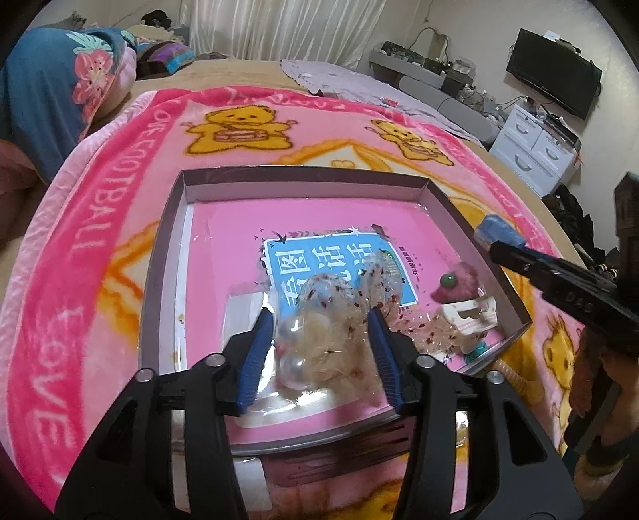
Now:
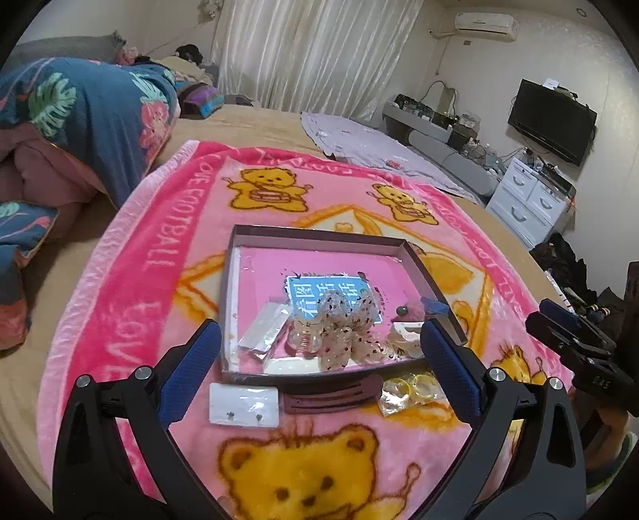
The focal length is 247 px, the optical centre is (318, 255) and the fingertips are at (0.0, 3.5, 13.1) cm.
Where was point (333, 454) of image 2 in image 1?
out of view
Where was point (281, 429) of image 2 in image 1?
[276, 508]
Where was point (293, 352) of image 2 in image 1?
[281, 380]
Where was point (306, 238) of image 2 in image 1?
[292, 179]
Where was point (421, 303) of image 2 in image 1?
[464, 269]
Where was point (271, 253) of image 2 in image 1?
[240, 207]
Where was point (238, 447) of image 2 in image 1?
out of view
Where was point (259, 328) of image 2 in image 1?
[222, 336]
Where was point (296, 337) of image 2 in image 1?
[284, 349]
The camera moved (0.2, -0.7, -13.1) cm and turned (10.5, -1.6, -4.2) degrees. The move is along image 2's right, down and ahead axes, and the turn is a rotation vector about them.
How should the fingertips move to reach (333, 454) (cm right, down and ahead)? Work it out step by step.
Match in image 1: out of view, so can't triangulate
Depth ≈ 17.4 cm
Right of the camera ≈ 1.4 cm
Down from the camera ≈ 18.6 cm
From the fingertips = (right, down, depth) − fingertips = (1.4, 18.6, 17.4) − (0.0, 3.5, 13.1) = (1.4, 15.1, 4.3) cm
If I closed now, would that point be between the fingertips? no
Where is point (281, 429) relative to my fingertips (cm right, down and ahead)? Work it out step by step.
Match in image 1: (276, 508)
Lens distortion: too large to triangulate
Depth ≈ 18.5 cm
Right of the camera ≈ -3.4 cm
Down from the camera ≈ 16.1 cm
From the fingertips = (right, down, depth) − fingertips = (-3.4, 16.1, 18.5) − (0.0, 3.5, 13.1) = (-3.4, 12.6, 5.4) cm
If I closed now, would that point be between the fingertips? no
